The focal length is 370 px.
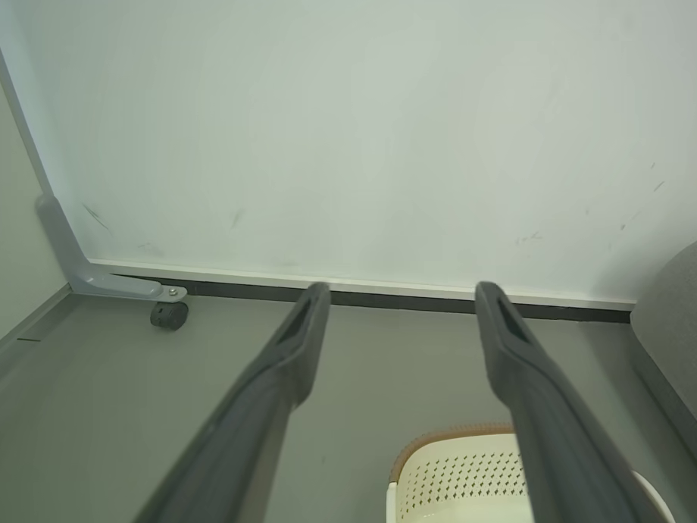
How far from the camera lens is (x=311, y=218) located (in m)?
0.71

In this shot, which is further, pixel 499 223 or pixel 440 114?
pixel 499 223

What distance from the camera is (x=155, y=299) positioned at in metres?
0.73

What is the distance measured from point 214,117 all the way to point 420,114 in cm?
33.3

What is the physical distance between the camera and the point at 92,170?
27.27 inches

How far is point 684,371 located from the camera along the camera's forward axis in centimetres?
50.0

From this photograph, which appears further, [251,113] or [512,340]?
[251,113]

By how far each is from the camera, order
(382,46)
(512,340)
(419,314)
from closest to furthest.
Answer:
(512,340)
(382,46)
(419,314)

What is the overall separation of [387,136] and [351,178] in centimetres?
9.8

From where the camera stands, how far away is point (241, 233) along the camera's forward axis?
741 millimetres

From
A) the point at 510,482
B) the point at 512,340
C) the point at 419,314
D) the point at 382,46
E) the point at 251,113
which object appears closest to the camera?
the point at 512,340

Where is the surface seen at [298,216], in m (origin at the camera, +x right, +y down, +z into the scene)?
(-0.090, -0.084, 0.712)

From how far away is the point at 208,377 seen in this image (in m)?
0.66

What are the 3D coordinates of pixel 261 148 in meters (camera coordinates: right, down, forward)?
(-0.142, -0.189, 0.651)

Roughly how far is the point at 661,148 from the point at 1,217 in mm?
1080

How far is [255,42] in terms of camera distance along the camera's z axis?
1.866 feet

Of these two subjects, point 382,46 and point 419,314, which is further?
point 419,314

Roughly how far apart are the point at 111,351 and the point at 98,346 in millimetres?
29

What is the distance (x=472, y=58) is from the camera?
0.55 meters

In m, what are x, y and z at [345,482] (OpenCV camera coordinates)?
(-0.004, 0.322, 0.516)

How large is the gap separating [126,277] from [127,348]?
13.6 centimetres

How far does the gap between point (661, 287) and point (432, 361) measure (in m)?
0.44

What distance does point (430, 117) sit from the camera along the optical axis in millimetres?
599
